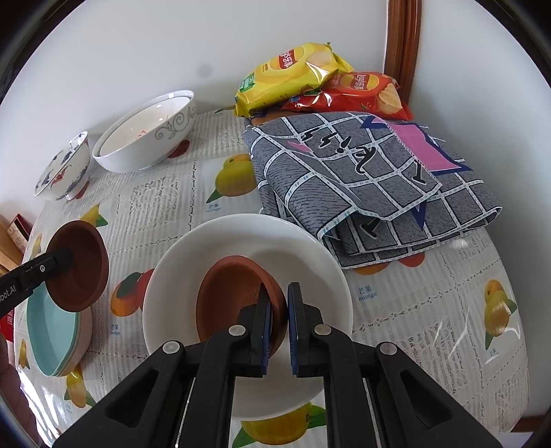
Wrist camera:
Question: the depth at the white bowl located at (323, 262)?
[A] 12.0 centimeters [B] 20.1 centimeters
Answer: A

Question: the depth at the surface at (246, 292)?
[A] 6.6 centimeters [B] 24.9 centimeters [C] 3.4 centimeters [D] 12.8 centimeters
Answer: D

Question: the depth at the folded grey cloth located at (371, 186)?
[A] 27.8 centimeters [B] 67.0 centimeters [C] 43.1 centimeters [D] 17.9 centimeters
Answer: D

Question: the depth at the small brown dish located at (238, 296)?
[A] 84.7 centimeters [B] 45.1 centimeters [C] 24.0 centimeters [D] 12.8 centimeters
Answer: D

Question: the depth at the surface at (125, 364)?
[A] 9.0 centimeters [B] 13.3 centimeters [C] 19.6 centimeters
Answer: B

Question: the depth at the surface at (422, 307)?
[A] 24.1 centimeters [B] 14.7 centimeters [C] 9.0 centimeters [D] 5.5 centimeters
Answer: B

